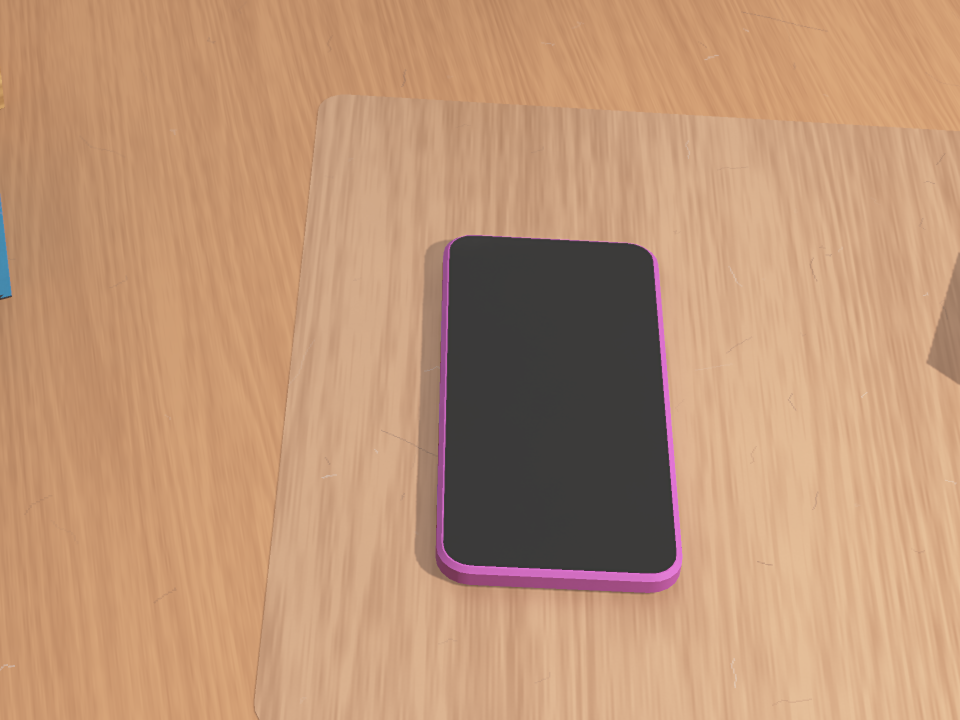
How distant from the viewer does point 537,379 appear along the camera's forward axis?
71.2 centimetres

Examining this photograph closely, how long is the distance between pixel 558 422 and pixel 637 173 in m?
0.142

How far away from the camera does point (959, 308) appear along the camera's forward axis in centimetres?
76.3

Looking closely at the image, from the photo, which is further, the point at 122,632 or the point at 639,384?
the point at 639,384

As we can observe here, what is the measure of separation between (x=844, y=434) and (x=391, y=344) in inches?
5.99

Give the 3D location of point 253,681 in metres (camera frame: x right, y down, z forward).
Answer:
(-0.065, 0.092, 0.628)

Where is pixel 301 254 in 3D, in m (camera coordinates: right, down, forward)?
(-0.062, -0.037, 0.761)

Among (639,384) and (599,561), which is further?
(639,384)

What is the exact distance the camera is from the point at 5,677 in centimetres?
62.3

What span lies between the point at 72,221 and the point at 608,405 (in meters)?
0.204

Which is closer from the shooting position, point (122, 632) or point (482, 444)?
point (122, 632)

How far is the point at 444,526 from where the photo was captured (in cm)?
66.4

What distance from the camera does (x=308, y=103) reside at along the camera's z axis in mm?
823

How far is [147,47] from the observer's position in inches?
33.14

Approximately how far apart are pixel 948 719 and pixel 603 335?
6.89 inches

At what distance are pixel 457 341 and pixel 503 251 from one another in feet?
0.160

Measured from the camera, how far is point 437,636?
2.111 ft

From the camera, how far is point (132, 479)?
0.681m

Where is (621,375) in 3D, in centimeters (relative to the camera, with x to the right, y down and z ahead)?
(4.6, 0.5, 71.6)

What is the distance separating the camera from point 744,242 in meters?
0.781

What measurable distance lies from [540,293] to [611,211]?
0.062 metres
